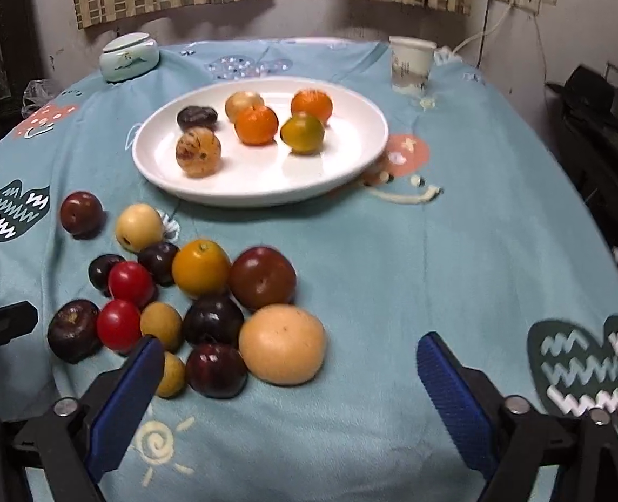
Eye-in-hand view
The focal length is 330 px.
Operator: Pixel [320, 65] is how far from the camera?
Robot: Roughly 528 mm.
Operator: Give the 3D distance separating pixel [413, 176] and pixel [320, 65].
Robot: Close to 355 mm.
Operator: What's the extra depth of pixel [246, 6] beyond pixel [120, 418]?
Robot: Around 900 mm, I think.
